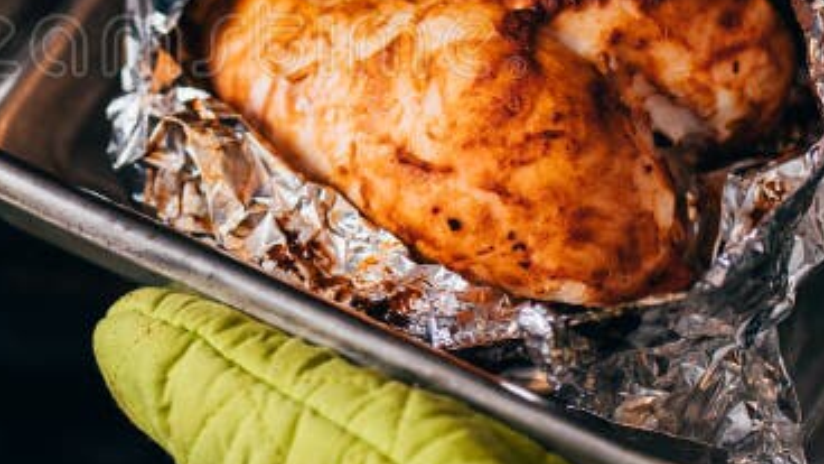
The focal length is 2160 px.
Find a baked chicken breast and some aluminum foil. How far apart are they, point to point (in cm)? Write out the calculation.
Baked chicken breast: at (504, 72), depth: about 56.7 cm
Aluminum foil: at (444, 310), depth: about 57.0 cm
Difference in the image plane: about 6.5 cm
Depth difference = 57.0 - 56.7 = 0.3 cm
Straight-line distance = sqrt(difference in the image plane^2 + depth difference^2) = sqrt(6.5^2 + 0.3^2) = 6.5 cm
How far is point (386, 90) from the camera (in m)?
0.58
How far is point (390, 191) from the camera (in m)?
0.57
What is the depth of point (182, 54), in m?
0.63
